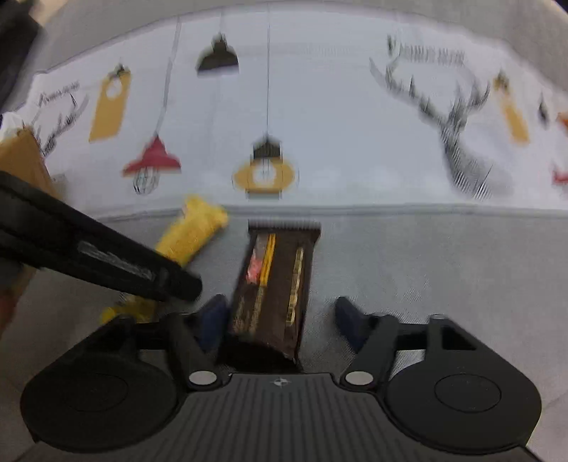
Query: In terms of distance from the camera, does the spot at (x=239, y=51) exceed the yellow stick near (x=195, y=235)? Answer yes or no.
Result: yes
